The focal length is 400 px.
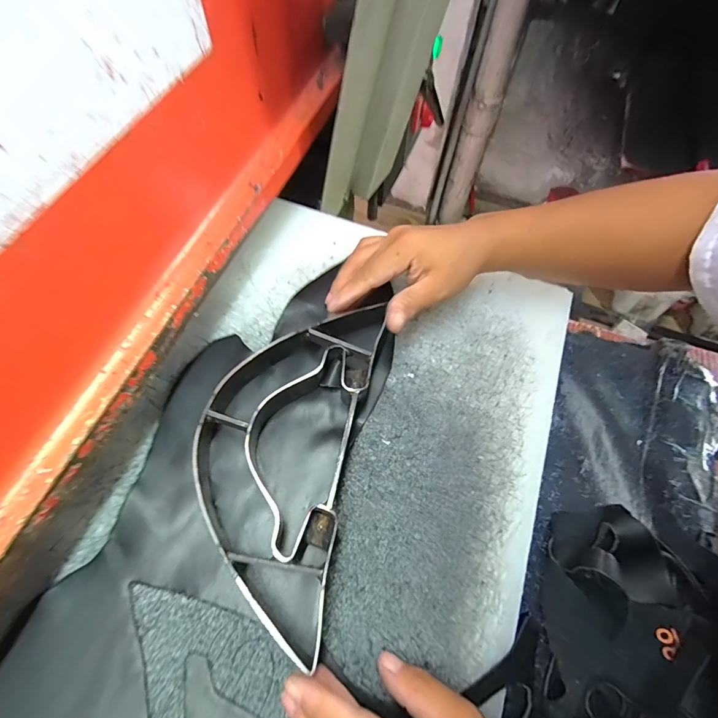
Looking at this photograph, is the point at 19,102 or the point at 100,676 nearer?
the point at 19,102

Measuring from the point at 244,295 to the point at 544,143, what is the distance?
157.7 cm

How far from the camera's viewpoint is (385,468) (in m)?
0.32

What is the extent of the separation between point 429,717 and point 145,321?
0.31 meters

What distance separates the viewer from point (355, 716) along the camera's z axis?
211 mm

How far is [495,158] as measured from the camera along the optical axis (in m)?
1.64

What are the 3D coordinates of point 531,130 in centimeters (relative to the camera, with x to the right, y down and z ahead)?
(63.9, -84.6, 147.6)

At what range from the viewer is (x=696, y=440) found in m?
0.35

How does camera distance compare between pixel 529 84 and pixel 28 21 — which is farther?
pixel 529 84

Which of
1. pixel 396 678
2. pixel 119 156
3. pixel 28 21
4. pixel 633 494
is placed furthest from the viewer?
pixel 633 494

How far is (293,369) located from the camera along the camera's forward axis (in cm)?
35.5

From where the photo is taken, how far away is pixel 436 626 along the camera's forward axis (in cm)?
27.1

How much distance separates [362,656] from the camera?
0.858 feet

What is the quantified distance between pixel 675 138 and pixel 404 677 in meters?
1.80

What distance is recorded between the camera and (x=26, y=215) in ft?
0.64

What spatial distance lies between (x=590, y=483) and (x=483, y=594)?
14.8cm

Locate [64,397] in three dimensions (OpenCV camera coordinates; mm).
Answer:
(-221, 29, 299)

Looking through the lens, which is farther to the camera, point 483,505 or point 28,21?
point 483,505

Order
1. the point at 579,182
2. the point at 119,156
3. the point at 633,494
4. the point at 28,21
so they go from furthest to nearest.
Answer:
the point at 579,182, the point at 633,494, the point at 119,156, the point at 28,21

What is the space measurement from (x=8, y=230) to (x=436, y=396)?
300mm

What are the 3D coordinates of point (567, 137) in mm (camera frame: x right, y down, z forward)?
(770, -815, 1469)

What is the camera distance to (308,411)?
0.33 meters

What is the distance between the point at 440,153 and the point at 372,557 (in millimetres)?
1524
